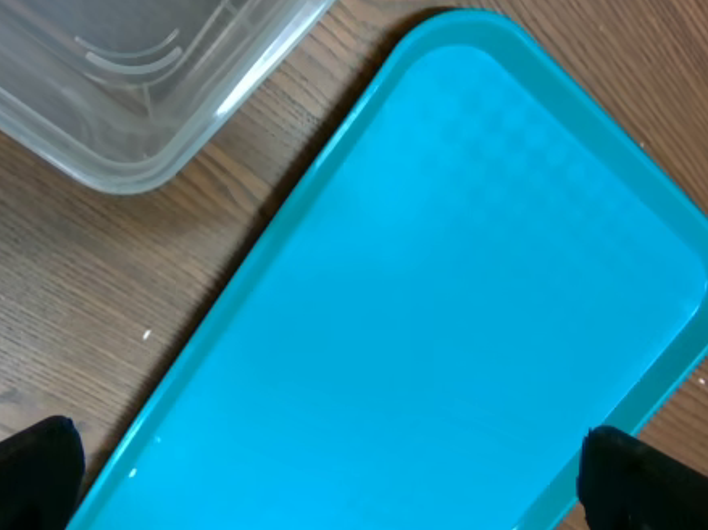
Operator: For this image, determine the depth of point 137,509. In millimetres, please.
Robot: 302
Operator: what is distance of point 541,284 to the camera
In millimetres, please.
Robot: 326
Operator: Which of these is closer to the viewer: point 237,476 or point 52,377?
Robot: point 52,377
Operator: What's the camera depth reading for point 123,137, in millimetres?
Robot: 234
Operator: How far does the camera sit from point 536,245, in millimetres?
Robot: 315
